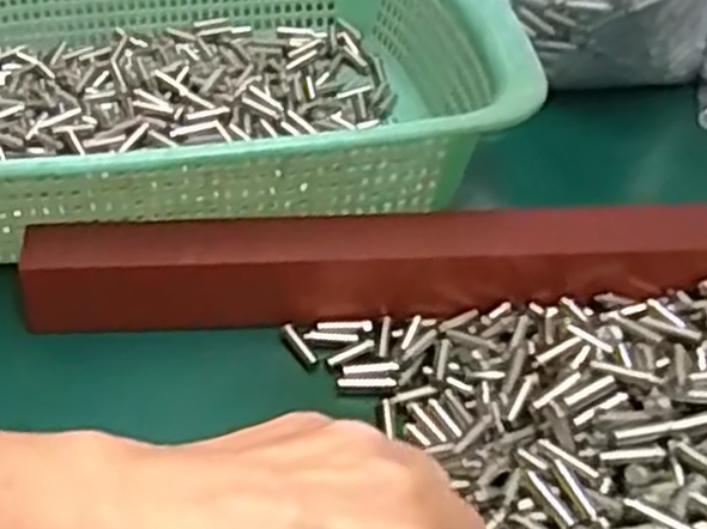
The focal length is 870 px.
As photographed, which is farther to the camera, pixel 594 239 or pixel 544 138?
pixel 544 138

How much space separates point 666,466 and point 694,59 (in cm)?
27.3

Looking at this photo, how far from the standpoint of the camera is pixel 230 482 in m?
0.231

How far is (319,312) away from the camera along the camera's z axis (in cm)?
36.8

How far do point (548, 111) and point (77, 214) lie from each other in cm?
28.9

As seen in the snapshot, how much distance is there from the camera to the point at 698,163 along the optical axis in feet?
1.713

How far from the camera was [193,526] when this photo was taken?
220 mm

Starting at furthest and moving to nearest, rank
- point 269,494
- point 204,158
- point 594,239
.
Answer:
point 594,239 → point 204,158 → point 269,494

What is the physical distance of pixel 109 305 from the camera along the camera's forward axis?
13.35 inches

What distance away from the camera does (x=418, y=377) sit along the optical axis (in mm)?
351

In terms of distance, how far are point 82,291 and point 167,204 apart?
49 millimetres

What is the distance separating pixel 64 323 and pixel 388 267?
13.2 cm

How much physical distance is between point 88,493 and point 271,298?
0.145m

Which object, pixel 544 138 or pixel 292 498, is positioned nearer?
pixel 292 498

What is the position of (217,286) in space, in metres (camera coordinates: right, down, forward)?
(-0.054, 0.009, 0.343)

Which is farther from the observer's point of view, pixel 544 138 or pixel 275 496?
pixel 544 138

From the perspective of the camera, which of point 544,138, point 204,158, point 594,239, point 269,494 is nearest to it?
point 269,494

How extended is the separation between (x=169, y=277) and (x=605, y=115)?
0.291 metres

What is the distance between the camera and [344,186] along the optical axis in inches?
14.33

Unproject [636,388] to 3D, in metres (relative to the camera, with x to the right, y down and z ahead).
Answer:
(0.092, 0.040, 0.328)

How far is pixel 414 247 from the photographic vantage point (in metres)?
0.355

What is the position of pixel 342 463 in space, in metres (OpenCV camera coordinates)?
(-0.005, 0.052, 0.242)

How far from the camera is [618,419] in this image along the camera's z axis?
321 mm
